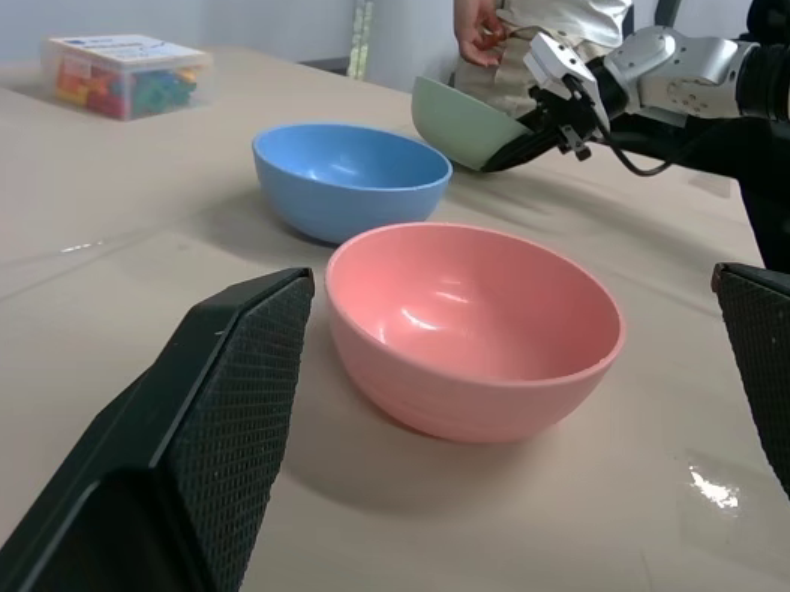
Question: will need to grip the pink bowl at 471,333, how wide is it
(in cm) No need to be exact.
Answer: around 12 cm

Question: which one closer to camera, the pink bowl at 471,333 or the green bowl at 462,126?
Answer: the pink bowl

